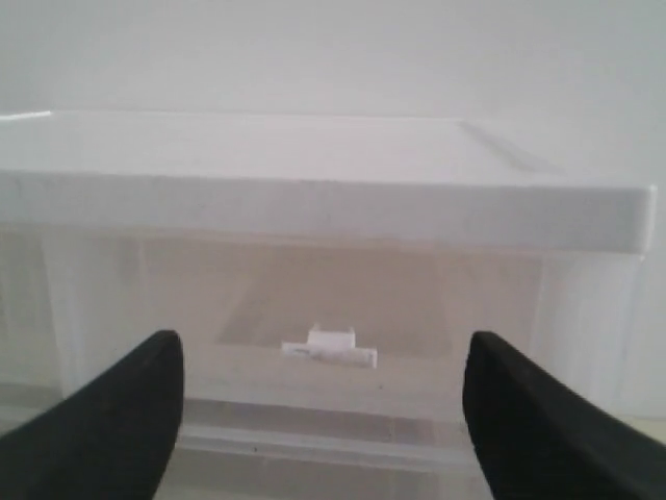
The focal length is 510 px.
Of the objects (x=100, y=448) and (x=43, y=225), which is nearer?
(x=100, y=448)

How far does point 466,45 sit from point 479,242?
0.849 ft

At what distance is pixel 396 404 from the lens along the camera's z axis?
0.189 meters

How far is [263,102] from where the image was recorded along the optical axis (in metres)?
0.393

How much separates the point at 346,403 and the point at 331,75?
259mm

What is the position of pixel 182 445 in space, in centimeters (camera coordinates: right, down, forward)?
(-5.4, 7.9, 18.9)

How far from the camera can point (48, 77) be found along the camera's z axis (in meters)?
0.414

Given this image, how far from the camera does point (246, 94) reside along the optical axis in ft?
1.289

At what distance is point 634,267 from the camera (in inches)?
15.41

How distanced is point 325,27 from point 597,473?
0.352 metres

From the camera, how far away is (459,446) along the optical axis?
17.9 cm

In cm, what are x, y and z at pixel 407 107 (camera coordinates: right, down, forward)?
(5.6, -8.9, 37.9)

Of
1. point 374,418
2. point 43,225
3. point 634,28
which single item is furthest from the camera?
point 634,28

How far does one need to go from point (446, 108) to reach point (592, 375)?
0.814 feet

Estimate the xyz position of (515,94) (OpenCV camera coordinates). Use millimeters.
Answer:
(130, -95, 366)

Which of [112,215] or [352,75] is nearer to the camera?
[112,215]

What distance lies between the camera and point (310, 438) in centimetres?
18.6

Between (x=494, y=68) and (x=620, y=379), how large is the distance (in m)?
0.270

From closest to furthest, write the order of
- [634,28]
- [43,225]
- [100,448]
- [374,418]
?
[100,448]
[43,225]
[374,418]
[634,28]

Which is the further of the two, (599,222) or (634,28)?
(634,28)

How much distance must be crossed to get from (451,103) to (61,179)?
0.285 metres

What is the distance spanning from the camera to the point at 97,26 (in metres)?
0.395

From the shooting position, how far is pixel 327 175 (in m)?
0.152
